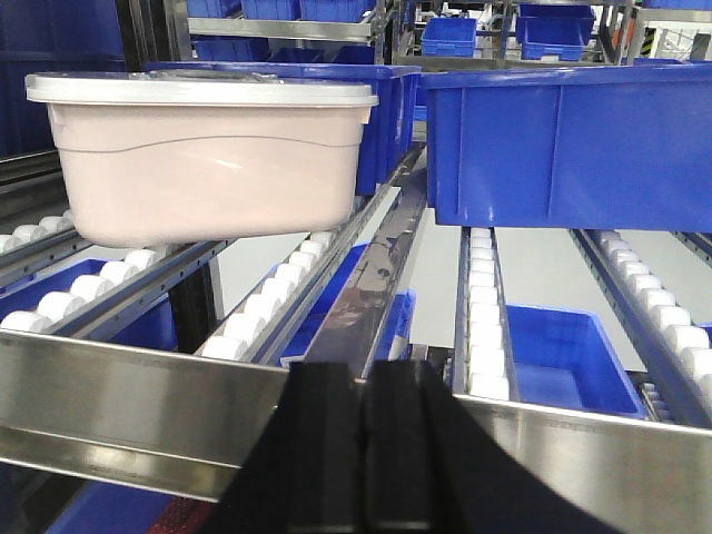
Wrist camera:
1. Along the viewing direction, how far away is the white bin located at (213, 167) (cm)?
49.0cm
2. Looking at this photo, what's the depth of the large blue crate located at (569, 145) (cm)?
59.7cm
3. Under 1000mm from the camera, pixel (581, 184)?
Yes
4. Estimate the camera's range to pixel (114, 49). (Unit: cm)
96.0cm
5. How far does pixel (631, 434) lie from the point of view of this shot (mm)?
264mm
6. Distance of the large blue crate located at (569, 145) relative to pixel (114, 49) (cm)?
77.4cm
